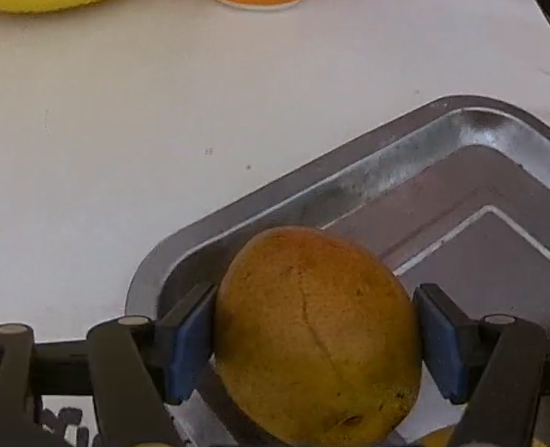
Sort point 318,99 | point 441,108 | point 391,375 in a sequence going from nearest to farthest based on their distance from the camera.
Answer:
1. point 391,375
2. point 441,108
3. point 318,99

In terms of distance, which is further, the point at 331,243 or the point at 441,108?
the point at 441,108

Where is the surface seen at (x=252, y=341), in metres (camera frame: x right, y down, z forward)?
(-0.006, 0.028, 0.131)

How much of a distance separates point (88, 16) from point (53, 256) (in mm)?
187

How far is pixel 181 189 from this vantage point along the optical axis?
229 mm

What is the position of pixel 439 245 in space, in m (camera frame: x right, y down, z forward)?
(0.064, 0.009, 0.211)

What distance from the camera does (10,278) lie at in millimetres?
190

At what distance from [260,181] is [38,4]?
187 mm

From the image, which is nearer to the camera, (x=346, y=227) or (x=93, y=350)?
(x=93, y=350)

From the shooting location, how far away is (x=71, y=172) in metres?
0.229

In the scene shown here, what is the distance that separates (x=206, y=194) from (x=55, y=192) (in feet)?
0.211

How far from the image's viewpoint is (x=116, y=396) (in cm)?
7.8

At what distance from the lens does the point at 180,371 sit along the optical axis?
0.109 m

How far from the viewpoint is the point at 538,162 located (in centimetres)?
23.5

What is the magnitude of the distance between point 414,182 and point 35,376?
180 millimetres

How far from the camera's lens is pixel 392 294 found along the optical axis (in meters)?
0.138

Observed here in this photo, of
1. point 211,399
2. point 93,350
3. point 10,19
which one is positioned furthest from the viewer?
point 10,19

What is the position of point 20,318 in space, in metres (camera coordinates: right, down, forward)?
(-0.089, 0.035, 0.180)

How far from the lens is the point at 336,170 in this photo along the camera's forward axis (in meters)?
0.215

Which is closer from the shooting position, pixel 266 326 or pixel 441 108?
pixel 266 326

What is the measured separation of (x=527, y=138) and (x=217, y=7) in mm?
210

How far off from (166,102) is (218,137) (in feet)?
0.124

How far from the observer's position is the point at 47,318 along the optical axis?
181 mm
